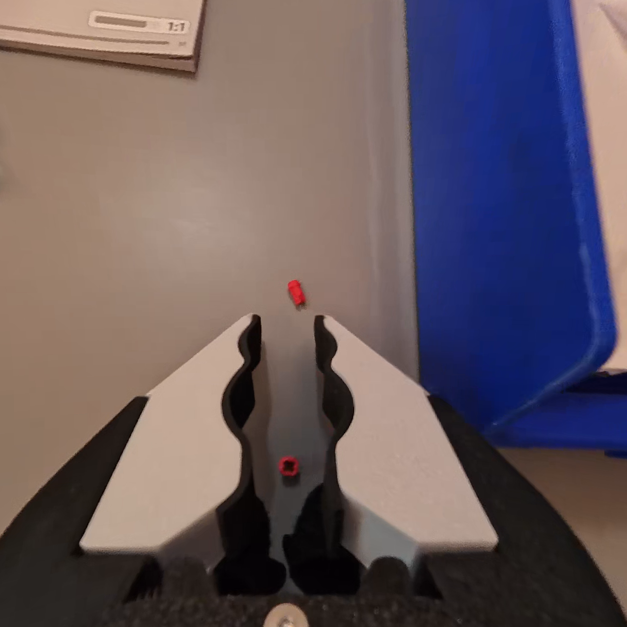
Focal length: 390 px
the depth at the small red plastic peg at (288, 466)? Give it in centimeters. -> roughly 14.5 centimeters
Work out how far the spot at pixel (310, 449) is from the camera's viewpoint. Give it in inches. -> roughly 5.8 inches
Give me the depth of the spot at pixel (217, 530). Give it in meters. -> roughly 0.064 meters
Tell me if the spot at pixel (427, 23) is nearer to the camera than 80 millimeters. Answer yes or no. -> no
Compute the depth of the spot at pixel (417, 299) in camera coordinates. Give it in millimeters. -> roughly 174 millimeters
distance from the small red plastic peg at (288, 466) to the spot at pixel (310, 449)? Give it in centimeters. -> roughly 1.1 centimeters
